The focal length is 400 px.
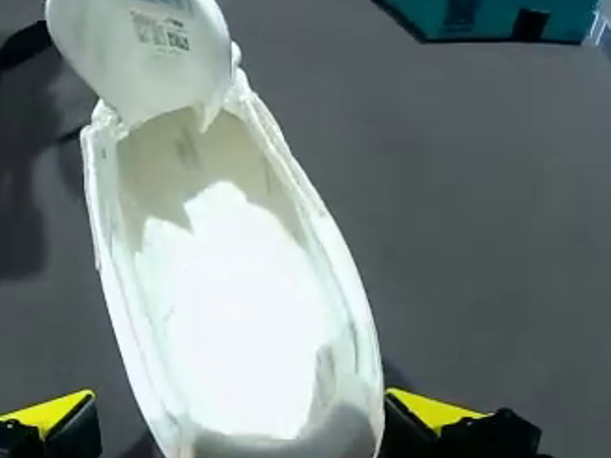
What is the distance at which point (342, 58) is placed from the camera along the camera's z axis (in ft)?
1.097

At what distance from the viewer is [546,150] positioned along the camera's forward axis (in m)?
0.289

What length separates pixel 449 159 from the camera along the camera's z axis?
0.272 meters

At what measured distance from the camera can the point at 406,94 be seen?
0.311 m

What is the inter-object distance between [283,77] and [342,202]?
0.445 feet

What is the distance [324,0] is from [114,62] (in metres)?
0.362

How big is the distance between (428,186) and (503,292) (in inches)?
3.36

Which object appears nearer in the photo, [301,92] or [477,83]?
[301,92]

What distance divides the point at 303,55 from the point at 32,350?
31.6 centimetres

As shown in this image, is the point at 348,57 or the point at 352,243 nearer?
the point at 352,243

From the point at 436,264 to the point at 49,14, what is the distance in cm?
22.4

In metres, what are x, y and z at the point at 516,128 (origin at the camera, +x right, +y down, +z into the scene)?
(0.184, -0.087, 0.300)

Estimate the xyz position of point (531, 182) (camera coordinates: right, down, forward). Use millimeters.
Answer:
(175, -38, 267)

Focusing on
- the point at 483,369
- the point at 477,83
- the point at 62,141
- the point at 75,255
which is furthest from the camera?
the point at 477,83

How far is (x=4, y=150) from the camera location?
26.7 cm

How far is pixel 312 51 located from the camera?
33.9cm

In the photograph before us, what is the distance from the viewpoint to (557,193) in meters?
0.264

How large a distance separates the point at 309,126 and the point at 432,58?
0.540 ft

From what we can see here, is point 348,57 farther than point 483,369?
Yes

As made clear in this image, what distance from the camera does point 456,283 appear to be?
22.0cm

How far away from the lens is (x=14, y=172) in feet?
0.828

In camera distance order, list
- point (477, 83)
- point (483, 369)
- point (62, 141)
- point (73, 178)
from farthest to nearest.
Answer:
point (477, 83) > point (62, 141) > point (73, 178) > point (483, 369)

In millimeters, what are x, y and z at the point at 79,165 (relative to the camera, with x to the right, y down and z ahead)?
(-165, -50, 257)
